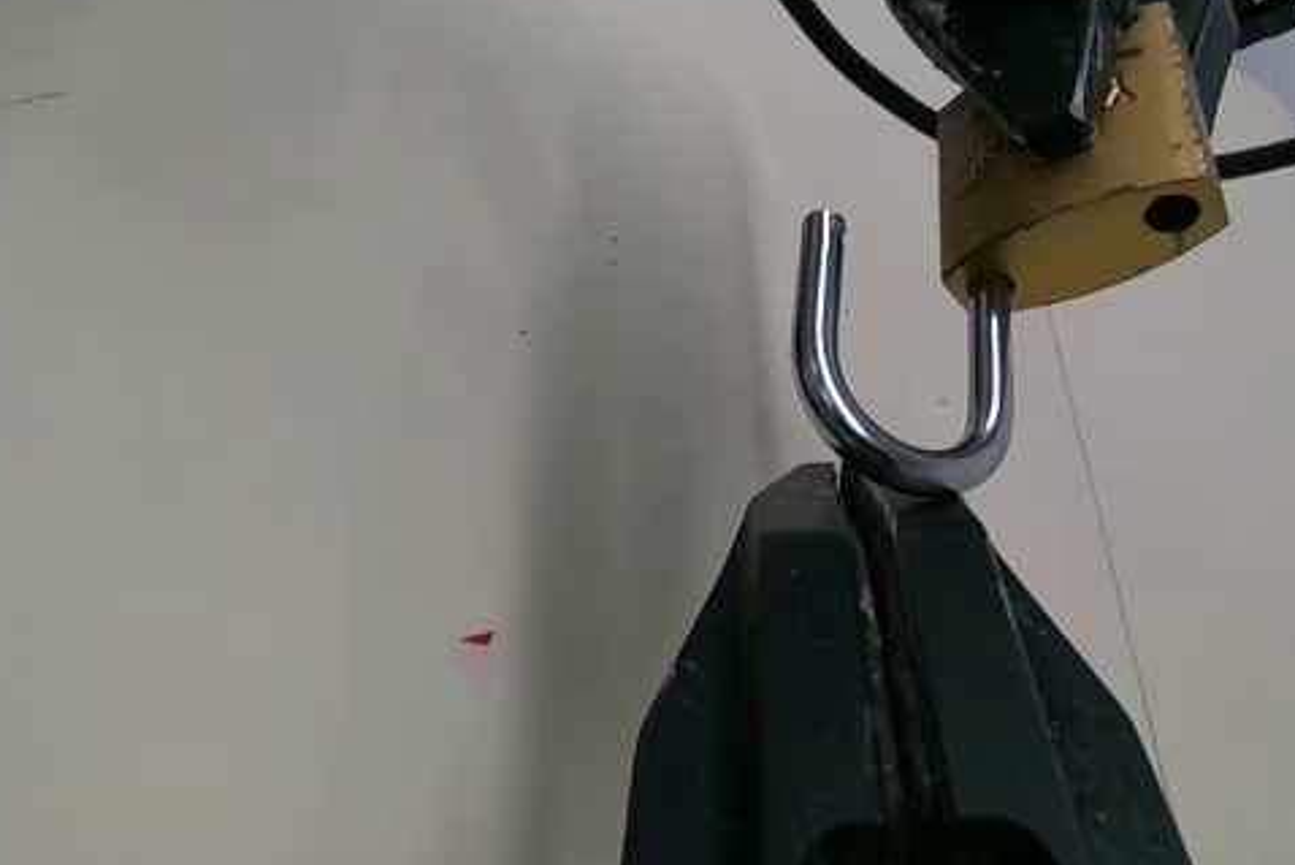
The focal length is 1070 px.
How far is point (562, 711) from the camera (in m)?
0.217
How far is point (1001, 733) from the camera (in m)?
0.062
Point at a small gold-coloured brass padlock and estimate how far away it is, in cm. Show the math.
Location: (1076, 226)
Edge pixels: (941, 216), (1202, 118)
Size in pixels = sqrt((1202 - 941)^2 + (216 - 118)^2) = 279 px
Real size ≈ 2.4 cm
Depth = focal length * real size / size in pixels = 1070 * 2.4 / 279 = 9.2 cm
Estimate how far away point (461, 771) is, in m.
0.199
